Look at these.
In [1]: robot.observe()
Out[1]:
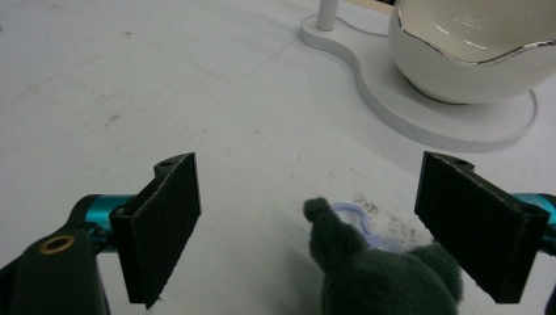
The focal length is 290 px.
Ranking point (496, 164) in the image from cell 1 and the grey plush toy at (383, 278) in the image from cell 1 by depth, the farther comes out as point (496, 164) in the image from cell 1.
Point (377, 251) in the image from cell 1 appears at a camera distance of 6 inches.
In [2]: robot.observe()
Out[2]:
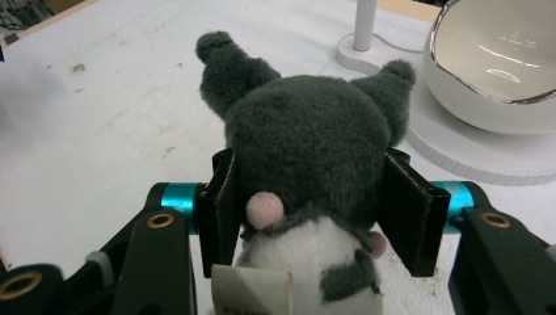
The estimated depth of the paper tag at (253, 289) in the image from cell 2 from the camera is 2 inches.
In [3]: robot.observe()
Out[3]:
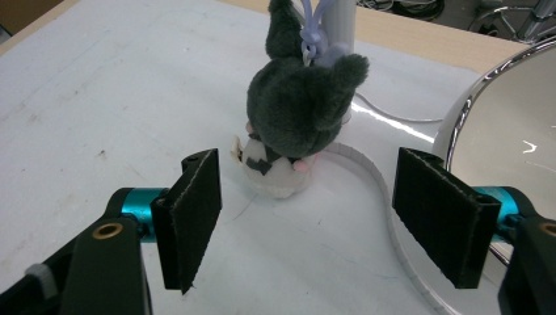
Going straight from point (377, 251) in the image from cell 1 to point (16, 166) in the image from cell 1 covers 10 inches.
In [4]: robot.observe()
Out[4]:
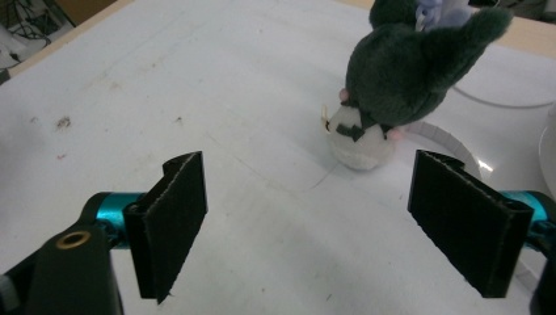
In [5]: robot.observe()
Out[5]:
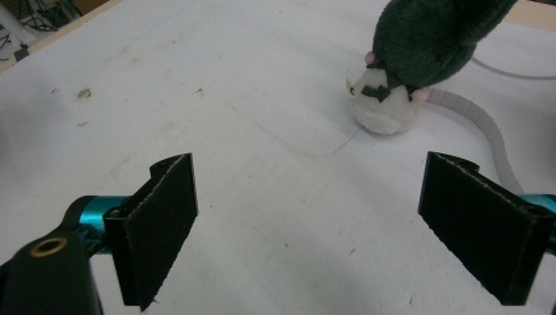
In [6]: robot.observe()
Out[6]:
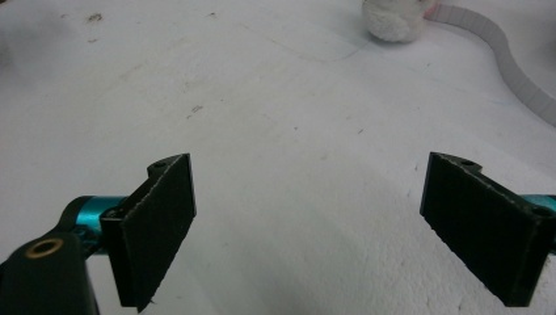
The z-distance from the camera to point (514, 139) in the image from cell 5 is 8 inches.
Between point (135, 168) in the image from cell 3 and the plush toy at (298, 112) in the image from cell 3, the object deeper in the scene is point (135, 168) in the image from cell 3.
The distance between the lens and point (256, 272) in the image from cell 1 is 7 inches.
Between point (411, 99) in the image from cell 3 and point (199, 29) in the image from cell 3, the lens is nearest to point (411, 99) in the image from cell 3.
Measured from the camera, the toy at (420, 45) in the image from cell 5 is 7 inches away.
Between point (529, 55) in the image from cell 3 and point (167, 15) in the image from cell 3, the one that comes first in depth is point (529, 55) in the image from cell 3.
